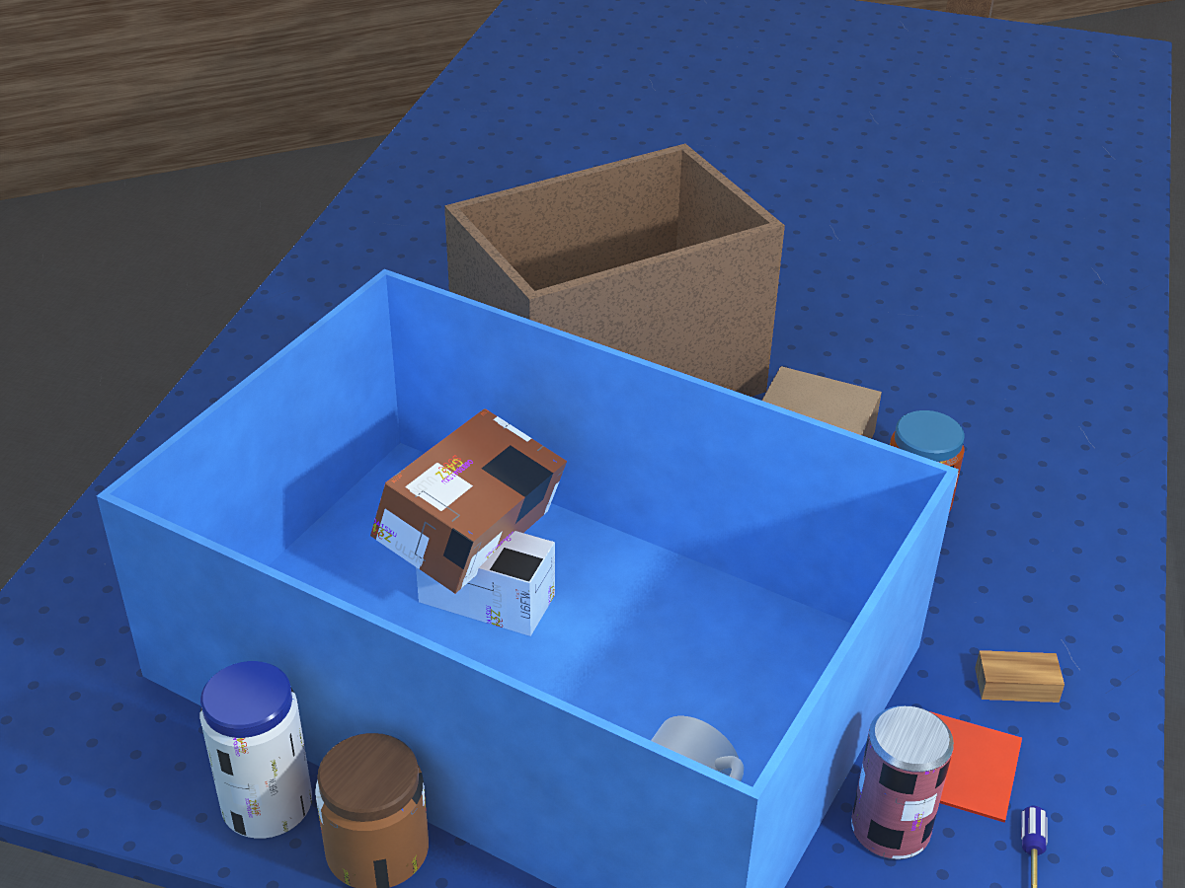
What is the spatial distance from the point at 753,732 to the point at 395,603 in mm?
367

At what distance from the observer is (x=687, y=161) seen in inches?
67.50

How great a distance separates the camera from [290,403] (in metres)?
1.44

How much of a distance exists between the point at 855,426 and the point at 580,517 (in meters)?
0.31

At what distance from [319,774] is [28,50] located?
2.69 m

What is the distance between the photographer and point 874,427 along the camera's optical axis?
1.67 m

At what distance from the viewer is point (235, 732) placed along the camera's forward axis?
116.8cm

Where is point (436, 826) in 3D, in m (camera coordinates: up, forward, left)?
(-0.319, 1.267, 0.130)

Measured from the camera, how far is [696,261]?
1.56m

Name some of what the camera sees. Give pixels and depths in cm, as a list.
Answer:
- jar (372, 811): 115.5 cm
- box (466, 498): 137.9 cm

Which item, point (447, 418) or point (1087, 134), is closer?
point (447, 418)

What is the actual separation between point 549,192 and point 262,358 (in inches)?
15.58

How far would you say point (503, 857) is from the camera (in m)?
1.24

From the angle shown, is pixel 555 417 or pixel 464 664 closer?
pixel 464 664

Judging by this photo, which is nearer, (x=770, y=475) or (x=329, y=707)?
(x=329, y=707)

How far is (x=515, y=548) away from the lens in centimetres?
142.1

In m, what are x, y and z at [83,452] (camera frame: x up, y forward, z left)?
(-0.016, 2.862, 0.959)

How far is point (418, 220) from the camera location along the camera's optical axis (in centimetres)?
201.2
